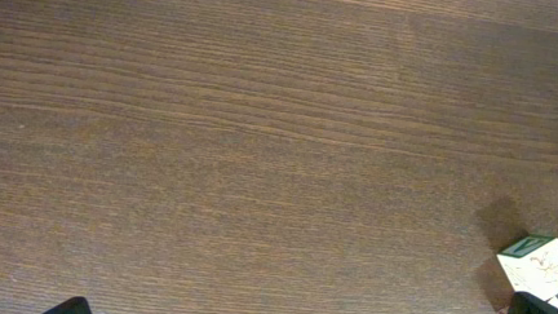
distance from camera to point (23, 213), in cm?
28.6
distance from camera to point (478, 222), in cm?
28.6
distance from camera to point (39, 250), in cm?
28.3
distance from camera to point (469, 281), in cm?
28.1
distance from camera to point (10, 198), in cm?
28.7
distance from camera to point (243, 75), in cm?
29.9
